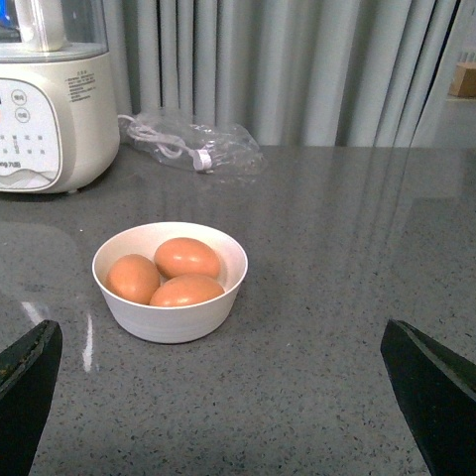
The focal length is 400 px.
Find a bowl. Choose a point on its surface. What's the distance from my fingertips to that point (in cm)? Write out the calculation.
Where the fingertips would meet: pixel (213, 331), depth ≈ 10.0 cm
Bowl: pixel (149, 322), depth ≈ 26.9 cm
Forward = object depth - fingertip depth = 26.9 - 10.0 = 16.9 cm
Right of the fingertips ≈ -3.0 cm
Down from the fingertips ≈ 3.2 cm
Straight-line distance = sqrt(forward^2 + right^2 + down^2) = sqrt(16.9^2 + (-3.0)^2 + 3.2^2) = 17.5 cm
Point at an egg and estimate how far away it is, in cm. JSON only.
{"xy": [132, 280], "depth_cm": 29.3}
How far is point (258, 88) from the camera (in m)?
0.69
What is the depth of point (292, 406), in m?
0.24
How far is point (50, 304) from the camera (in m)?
0.33
